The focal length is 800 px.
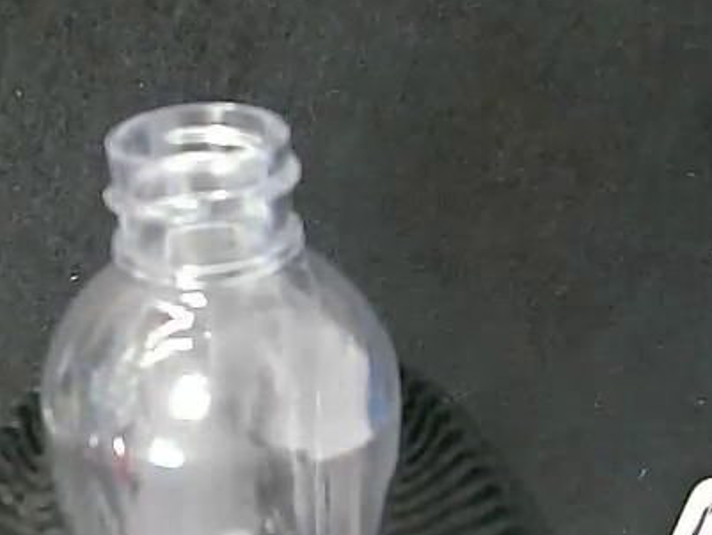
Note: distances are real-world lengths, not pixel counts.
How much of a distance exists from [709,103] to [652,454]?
0.103m

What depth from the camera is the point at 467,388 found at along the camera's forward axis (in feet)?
0.760

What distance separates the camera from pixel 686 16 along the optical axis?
0.213 m

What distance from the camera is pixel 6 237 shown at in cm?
18.9

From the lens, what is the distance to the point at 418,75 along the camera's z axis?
20.2 centimetres

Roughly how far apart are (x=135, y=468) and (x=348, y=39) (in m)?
0.129

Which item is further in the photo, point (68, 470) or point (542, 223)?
point (542, 223)

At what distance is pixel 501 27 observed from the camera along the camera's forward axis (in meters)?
0.203

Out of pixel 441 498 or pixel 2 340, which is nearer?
pixel 441 498

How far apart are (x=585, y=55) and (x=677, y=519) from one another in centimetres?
14.7

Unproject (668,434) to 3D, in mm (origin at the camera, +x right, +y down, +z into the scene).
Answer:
(92, 50, 251)

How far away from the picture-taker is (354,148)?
0.667 feet

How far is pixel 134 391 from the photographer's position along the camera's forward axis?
100 mm

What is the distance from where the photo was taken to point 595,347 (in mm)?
236

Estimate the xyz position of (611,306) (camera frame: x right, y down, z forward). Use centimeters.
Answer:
(7.1, 1.1, 23.3)

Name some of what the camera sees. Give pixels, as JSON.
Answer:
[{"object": "uncapped bottle", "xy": [221, 384]}]
